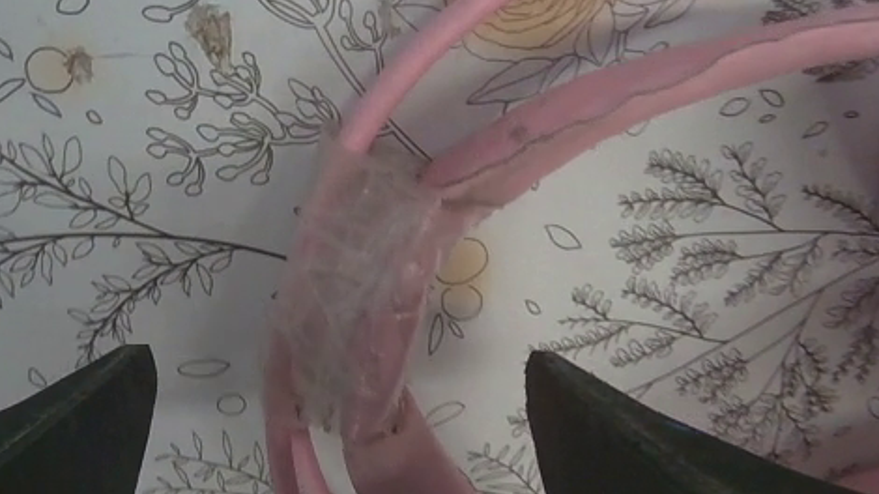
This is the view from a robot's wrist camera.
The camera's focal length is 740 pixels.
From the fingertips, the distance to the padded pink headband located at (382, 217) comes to 4 centimetres.
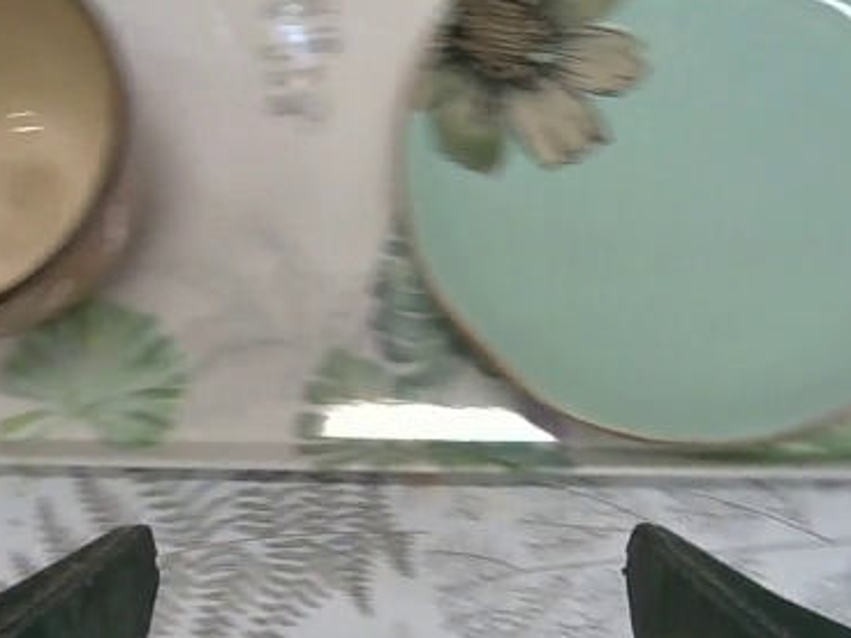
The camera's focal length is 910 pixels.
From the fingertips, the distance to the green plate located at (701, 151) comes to 23 centimetres.
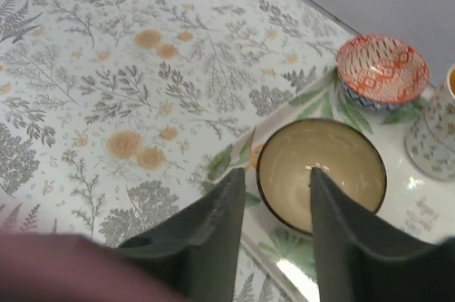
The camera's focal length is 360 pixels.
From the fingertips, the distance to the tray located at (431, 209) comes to 32 centimetres.
